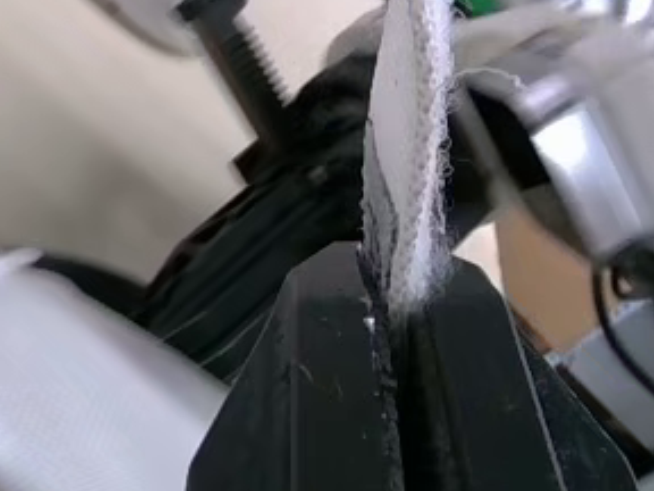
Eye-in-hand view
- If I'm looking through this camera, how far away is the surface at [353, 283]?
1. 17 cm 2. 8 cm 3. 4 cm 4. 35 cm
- 2
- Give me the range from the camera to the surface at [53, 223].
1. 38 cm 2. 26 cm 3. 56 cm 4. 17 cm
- 2
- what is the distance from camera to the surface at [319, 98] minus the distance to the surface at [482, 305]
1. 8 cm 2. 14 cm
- 2
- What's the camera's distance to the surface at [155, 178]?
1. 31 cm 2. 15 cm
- 1
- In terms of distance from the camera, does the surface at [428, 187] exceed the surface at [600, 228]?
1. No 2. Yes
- 1
